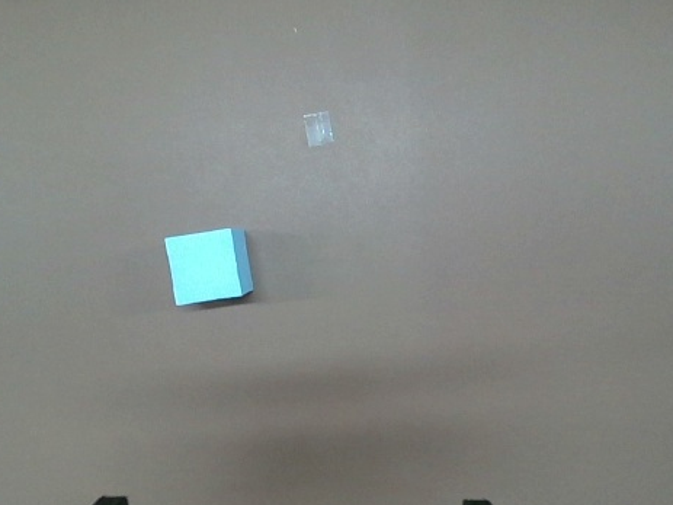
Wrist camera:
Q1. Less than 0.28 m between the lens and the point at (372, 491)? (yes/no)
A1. no

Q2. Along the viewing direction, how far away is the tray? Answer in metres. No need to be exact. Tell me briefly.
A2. This photo doesn't show any tray.

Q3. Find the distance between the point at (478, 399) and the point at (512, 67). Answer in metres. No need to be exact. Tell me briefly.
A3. Around 0.32 m, point to point.

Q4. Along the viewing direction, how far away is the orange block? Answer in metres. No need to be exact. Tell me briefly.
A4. I can't answer that: there isn't an orange block in the photo.

